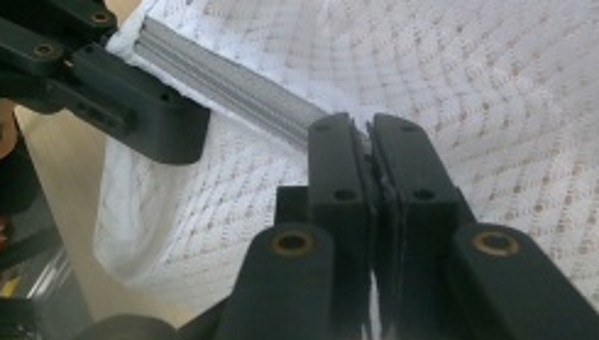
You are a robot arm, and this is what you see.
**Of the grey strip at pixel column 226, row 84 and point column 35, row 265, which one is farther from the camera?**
point column 35, row 265

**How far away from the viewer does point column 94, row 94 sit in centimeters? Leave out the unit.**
12.4

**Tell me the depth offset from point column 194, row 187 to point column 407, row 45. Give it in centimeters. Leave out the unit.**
2.9

